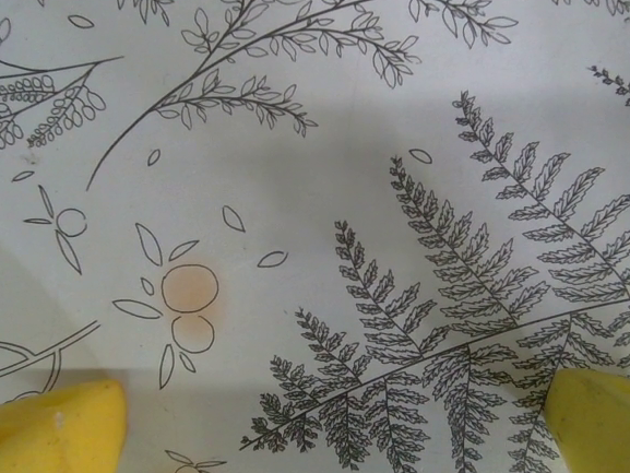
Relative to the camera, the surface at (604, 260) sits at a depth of 8.9 centimeters.
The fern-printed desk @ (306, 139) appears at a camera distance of 9.2 centimeters.
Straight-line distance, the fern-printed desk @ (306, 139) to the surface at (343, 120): 0.9 centimeters.
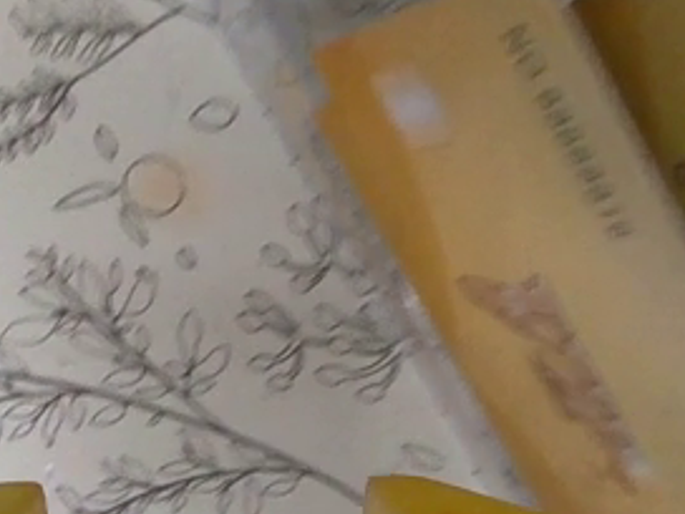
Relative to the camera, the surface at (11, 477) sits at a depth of 15.2 centimeters.
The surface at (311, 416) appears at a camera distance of 15.5 centimeters.
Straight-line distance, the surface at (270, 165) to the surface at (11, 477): 6.4 centimeters.
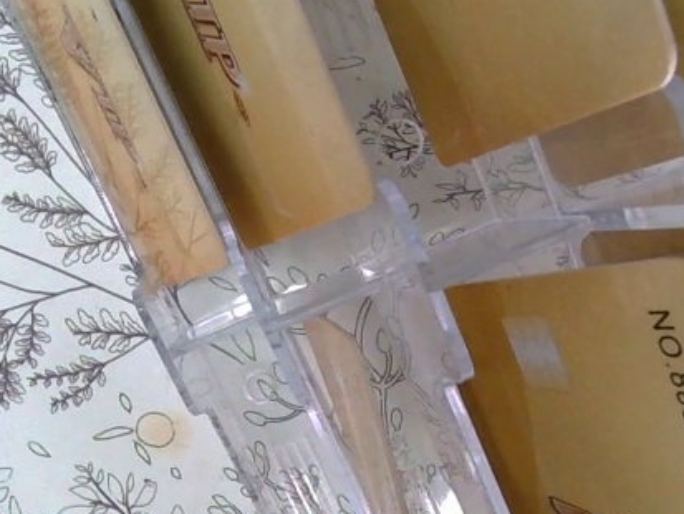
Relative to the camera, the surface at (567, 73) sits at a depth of 6.5 centimeters.
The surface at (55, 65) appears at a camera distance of 13.8 centimeters.
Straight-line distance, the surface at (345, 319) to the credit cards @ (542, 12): 9.8 centimeters.
